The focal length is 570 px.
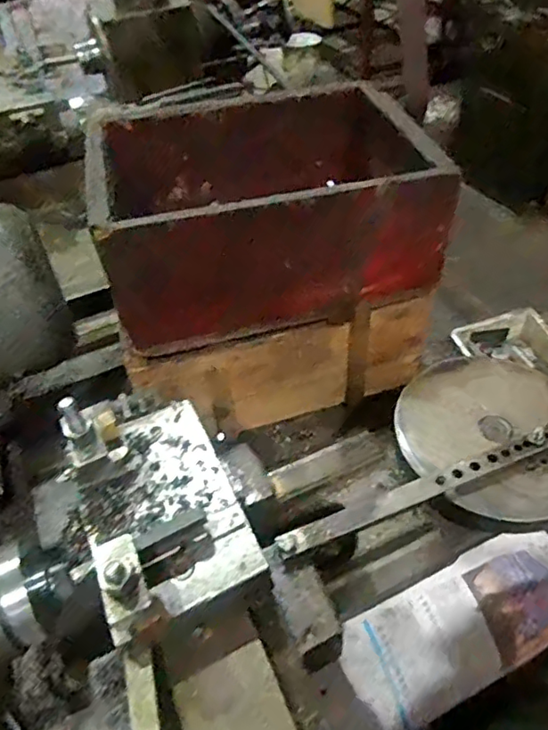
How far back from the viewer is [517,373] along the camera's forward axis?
58.1 cm

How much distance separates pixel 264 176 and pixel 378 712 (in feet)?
1.982

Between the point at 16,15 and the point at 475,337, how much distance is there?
8.286 feet

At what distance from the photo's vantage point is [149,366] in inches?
24.03

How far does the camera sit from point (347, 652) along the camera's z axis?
1.696ft

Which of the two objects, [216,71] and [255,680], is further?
[216,71]

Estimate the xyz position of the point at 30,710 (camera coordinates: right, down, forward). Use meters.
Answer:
(-0.187, 0.266, 0.447)

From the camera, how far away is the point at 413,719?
0.510 m

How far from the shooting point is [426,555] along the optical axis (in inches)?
19.29

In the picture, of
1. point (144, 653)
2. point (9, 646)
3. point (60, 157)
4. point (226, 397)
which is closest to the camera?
point (9, 646)

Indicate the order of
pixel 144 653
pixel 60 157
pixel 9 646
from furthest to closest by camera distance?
pixel 60 157
pixel 144 653
pixel 9 646

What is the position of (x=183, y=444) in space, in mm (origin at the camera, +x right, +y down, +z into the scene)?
(-78, 68, 489)

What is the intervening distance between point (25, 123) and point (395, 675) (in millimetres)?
1018

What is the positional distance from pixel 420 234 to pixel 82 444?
0.385m

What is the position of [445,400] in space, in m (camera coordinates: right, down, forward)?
(0.173, 0.036, 0.566)

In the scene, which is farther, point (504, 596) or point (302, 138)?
point (302, 138)

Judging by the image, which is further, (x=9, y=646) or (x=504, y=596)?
(x=504, y=596)

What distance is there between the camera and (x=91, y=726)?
1.350 feet

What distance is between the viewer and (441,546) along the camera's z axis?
0.493 metres

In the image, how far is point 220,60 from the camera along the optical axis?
117.9 centimetres

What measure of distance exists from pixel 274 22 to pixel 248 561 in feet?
3.864

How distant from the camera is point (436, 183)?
536 mm

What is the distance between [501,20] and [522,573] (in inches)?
81.62
